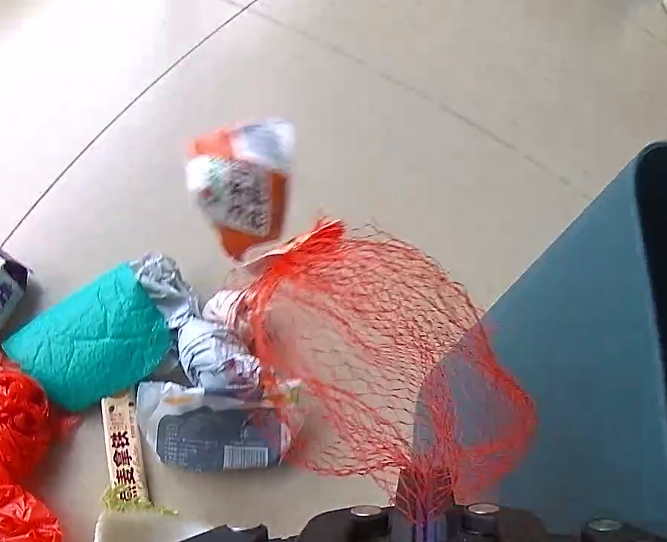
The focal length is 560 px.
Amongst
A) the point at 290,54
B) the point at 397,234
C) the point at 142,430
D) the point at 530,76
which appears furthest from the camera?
the point at 530,76

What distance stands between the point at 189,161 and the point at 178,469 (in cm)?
28.1

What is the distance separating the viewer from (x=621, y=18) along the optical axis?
923 millimetres

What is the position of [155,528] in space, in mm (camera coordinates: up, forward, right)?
(-163, 326, -123)

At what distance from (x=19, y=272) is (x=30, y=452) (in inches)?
5.73

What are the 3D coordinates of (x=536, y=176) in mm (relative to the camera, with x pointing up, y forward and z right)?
(115, 617, 234)

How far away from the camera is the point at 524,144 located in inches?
25.14

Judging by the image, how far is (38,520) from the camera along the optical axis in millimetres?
317

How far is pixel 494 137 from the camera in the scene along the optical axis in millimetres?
630

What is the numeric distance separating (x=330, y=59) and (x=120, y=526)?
0.53 metres

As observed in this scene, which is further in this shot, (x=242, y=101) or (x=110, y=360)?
(x=242, y=101)

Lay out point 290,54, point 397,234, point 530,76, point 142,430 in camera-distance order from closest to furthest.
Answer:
1. point 142,430
2. point 397,234
3. point 290,54
4. point 530,76

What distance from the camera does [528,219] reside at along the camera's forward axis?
581 millimetres

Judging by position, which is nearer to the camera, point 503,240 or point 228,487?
point 228,487

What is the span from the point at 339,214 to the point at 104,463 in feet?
0.99

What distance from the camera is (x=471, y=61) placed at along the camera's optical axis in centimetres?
69.5

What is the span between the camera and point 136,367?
38.4cm

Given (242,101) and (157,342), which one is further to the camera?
(242,101)

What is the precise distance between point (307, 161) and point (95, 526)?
37.8 cm

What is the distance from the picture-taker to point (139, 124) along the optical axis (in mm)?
523

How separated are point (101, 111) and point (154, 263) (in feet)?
0.73

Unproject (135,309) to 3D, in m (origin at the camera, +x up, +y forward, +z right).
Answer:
(-0.024, 0.380, -0.142)

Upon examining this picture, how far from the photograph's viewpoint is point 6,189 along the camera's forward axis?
45.8 centimetres
